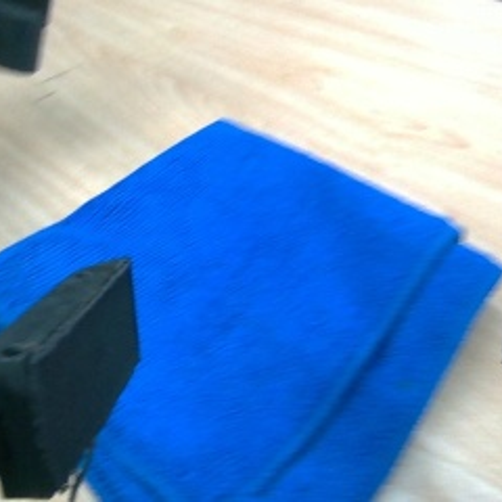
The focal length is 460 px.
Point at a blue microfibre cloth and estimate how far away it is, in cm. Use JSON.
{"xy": [312, 287], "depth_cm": 16.8}
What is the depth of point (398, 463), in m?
0.144
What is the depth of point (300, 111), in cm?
27.5
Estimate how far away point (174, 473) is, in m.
0.139
